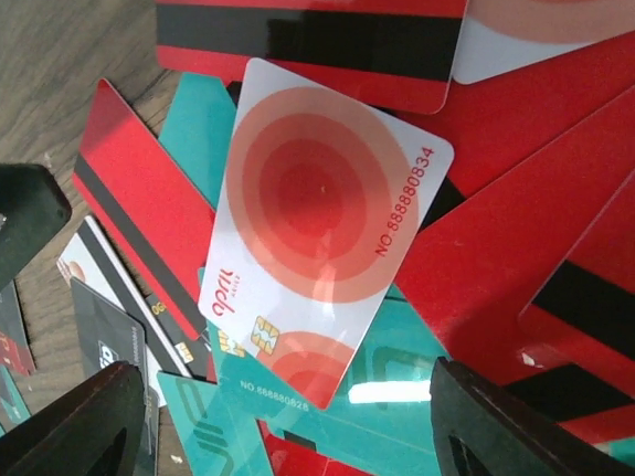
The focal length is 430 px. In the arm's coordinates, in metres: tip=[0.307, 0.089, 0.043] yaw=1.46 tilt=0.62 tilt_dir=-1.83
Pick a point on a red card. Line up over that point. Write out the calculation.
Red card: pixel (371, 32)
Going straight down, the gripper lands at: (341, 333)
Gap right in the image ≈ 0.004 m
Gap up in the image ≈ 0.073 m
Image right, in the arm's axes = (cos(yaw), sin(yaw)) = (cos(1.46), sin(1.46)) = (0.111, 0.994)
Image up, in the arm's axes = (-sin(yaw), cos(yaw)) = (-0.994, 0.111)
Move = gap right × image right + gap up × image up = 0.004 × (0.111, 0.994) + 0.073 × (-0.994, 0.111) = (-0.072, 0.012) m
Goal = tip + move = (0.307, 0.089) + (-0.072, 0.012) = (0.235, 0.101) m
Length of the move = √((-0.072)² + 0.012²) = 0.073 m
Lined up already (within 0.02 m)? 0.073 ≥ 0.02, so no
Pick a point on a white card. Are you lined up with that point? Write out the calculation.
White card: pixel (331, 181)
Going straight down, the gripper lands at: (341, 333)
Gap right in the image ≈ -0.005 m
Gap up in the image ≈ 0.041 m
Image right, in the arm's axes = (cos(yaw), sin(yaw)) = (cos(1.46), sin(1.46)) = (0.111, 0.994)
Image up, in the arm's axes = (-sin(yaw), cos(yaw)) = (-0.994, 0.111)
Move = gap right × image right + gap up × image up = -0.005 × (0.111, 0.994) + 0.041 × (-0.994, 0.111) = (-0.041, 0.000) m
Goal = tip + move = (0.307, 0.089) + (-0.041, 0.000) = (0.266, 0.089) m
Length of the move = √((-0.041)² + 0.000²) = 0.041 m
Lined up (within 0.02 m)? 0.041 ≥ 0.02, so no
